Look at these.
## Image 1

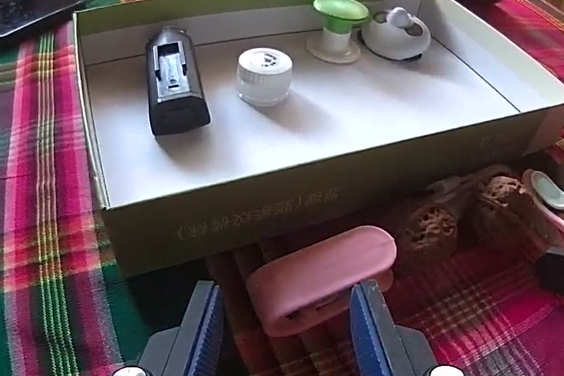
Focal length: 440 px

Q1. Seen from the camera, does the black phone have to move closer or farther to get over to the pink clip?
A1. closer

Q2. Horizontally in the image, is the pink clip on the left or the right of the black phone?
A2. right

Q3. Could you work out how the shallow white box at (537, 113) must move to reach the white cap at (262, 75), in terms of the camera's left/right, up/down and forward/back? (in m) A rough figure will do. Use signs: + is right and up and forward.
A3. (-0.13, 0.02, 0.02)

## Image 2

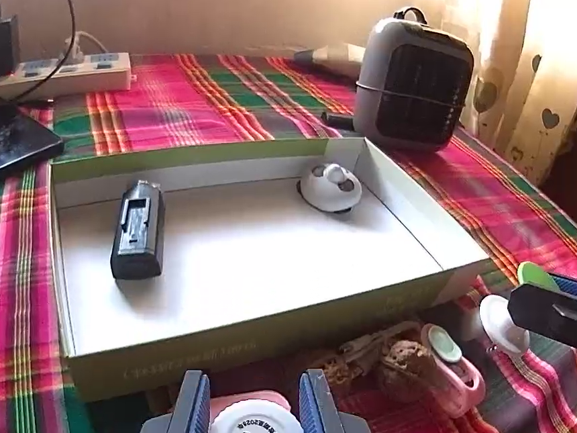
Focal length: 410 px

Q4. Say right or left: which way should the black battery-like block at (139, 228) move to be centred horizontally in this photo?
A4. right

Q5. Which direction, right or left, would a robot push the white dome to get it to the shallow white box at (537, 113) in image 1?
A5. right

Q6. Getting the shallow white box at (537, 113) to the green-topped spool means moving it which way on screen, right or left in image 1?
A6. left

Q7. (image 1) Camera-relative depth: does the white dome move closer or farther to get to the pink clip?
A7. closer

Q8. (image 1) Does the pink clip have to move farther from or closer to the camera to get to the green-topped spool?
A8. farther

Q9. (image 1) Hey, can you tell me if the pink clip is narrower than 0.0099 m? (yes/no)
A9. No

